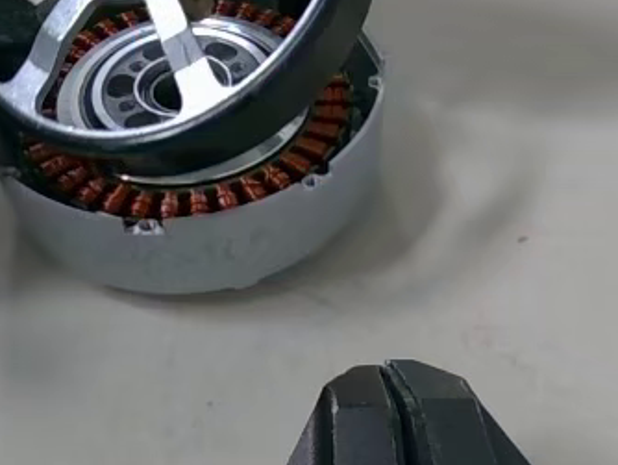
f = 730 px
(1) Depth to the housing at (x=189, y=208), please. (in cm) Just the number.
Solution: 13.8
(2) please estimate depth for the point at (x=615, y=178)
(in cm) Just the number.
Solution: 16.3
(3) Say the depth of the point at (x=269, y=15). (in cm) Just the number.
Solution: 15.3
